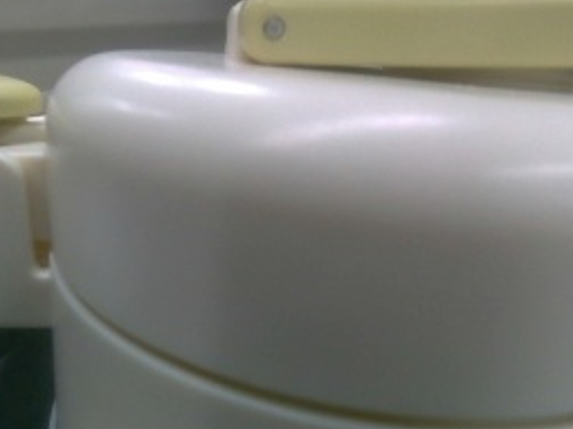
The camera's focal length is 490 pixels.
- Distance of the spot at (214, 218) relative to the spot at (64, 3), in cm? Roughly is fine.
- 148cm.
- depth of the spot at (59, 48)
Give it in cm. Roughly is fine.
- 132cm.
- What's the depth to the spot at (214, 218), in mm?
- 45mm.
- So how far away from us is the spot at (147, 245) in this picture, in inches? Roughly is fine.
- 2in.
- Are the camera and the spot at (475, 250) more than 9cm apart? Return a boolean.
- False
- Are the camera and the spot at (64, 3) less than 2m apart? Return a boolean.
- True
